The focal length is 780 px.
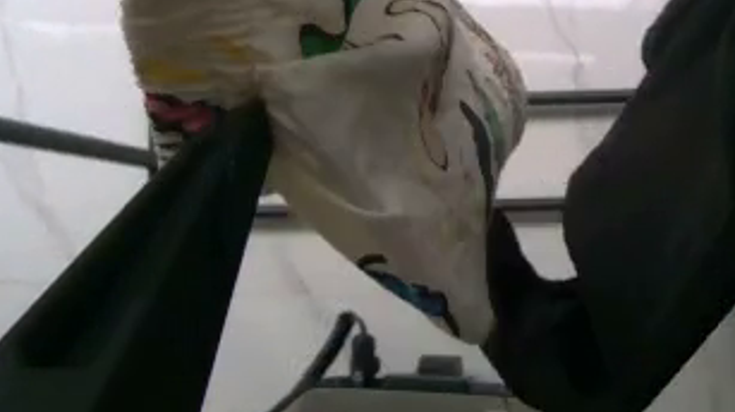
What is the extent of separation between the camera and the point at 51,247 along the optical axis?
118.2cm

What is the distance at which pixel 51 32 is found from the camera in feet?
3.946

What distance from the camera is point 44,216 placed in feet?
3.891

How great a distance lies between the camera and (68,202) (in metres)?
1.181

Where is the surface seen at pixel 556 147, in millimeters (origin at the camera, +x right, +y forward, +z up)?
(267, 1065, 83)

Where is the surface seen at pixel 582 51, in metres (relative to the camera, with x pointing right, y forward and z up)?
(0.305, 1.055, 0.219)

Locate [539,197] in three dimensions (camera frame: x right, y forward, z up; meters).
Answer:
(0.243, 1.066, 0.012)

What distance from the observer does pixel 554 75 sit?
1062 millimetres

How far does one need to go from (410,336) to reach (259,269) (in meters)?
0.234

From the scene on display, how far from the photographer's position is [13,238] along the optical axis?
3.912 ft

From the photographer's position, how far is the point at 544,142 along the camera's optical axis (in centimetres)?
106.8

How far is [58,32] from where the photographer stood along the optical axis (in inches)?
47.29

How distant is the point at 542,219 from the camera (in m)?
1.069
